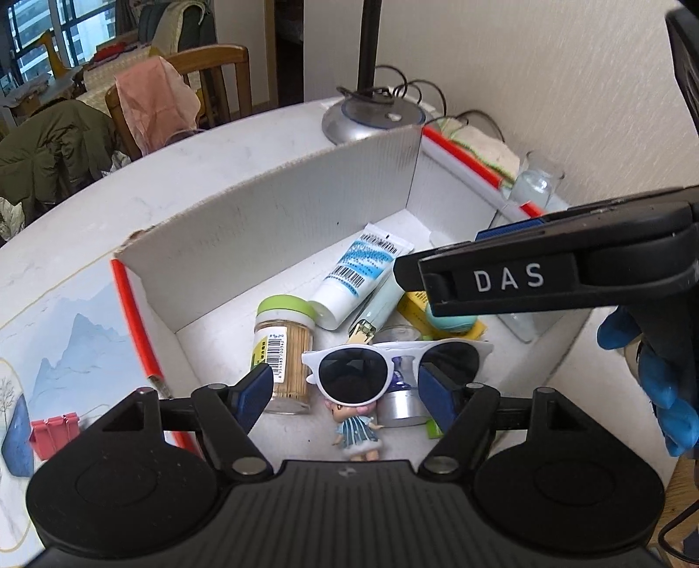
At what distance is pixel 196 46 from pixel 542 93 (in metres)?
1.81

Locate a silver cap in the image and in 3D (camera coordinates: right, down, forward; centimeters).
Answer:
(402, 404), at (3.7, 7.5, 20.6)

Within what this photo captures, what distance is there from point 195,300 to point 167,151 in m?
0.32

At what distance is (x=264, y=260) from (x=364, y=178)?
0.12 meters

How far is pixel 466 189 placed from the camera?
269 mm

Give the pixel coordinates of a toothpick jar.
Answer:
(286, 350)

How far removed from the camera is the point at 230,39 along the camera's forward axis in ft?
4.54

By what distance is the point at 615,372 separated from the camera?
10.32 inches

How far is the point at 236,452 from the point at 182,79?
1.07 m

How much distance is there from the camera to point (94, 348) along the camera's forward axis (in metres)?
0.25

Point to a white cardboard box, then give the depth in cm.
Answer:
[271,219], 25.0 cm

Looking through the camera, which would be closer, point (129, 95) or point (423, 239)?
point (423, 239)

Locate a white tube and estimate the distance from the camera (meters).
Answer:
(358,275), 0.271 meters

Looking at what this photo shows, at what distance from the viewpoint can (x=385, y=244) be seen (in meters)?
0.31

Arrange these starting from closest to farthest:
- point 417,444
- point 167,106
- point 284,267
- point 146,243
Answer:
point 146,243 < point 417,444 < point 284,267 < point 167,106

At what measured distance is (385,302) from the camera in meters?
0.23

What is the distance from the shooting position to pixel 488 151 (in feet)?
1.41

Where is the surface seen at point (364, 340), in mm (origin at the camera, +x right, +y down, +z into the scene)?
(12, 32, 212)

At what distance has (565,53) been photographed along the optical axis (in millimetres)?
312

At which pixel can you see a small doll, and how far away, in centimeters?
[356, 426], 20.6 centimeters

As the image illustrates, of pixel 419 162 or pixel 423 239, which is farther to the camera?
pixel 423 239

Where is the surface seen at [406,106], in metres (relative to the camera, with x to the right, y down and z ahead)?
(0.095, -0.292, 0.451)
